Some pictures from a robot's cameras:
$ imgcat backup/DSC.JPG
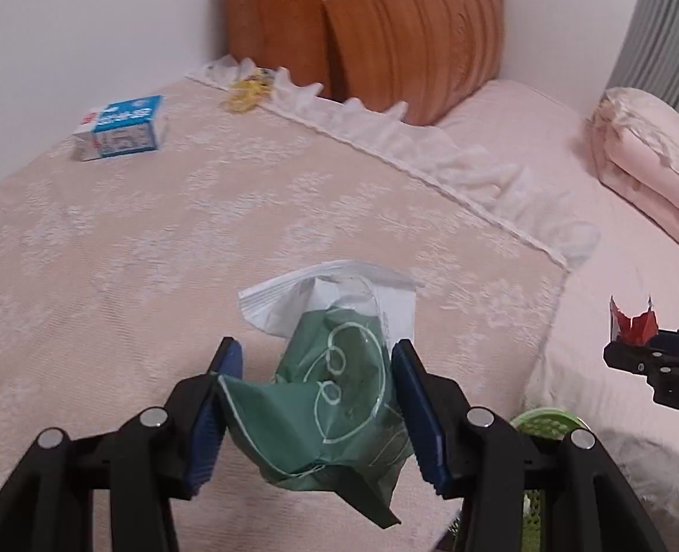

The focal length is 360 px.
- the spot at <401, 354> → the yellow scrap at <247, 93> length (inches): 16.1
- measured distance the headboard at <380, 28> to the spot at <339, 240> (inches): 21.8
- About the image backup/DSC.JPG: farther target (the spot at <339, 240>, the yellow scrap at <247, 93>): yellow scrap at <247, 93>
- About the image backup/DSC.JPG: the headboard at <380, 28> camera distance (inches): 23.2
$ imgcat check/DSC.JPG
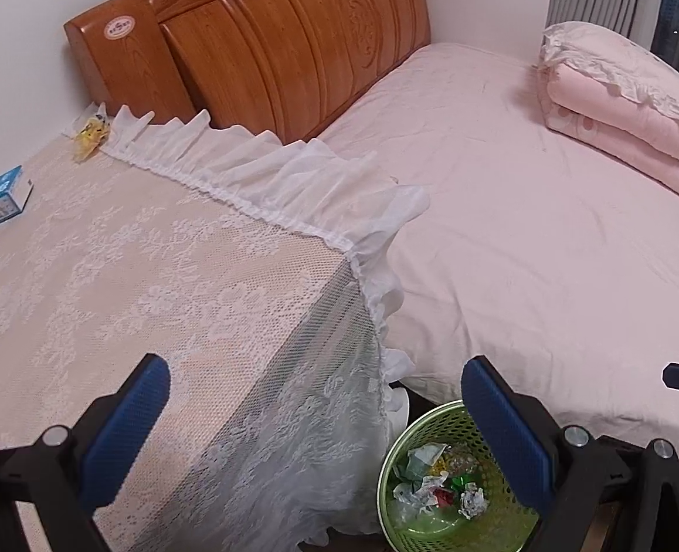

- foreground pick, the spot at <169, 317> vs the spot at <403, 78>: spot at <169, 317>
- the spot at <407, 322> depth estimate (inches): 23.5
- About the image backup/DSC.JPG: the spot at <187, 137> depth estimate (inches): 14.7
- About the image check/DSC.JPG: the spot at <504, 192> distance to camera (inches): 30.2
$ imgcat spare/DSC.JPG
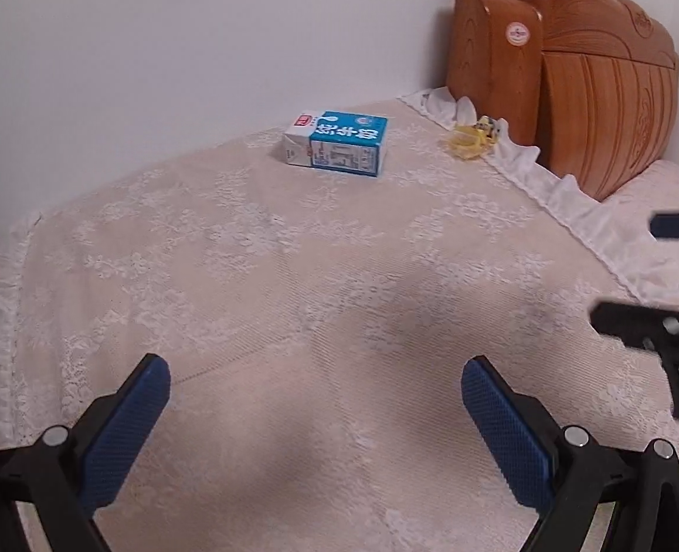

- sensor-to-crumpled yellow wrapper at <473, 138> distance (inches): 15.5
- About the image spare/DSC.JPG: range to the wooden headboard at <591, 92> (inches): 20.1
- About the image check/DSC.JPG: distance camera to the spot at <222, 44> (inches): 21.6
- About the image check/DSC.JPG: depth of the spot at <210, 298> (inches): 9.8
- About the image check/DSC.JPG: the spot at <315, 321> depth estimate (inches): 10.0
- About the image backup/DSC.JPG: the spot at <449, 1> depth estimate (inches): 30.8
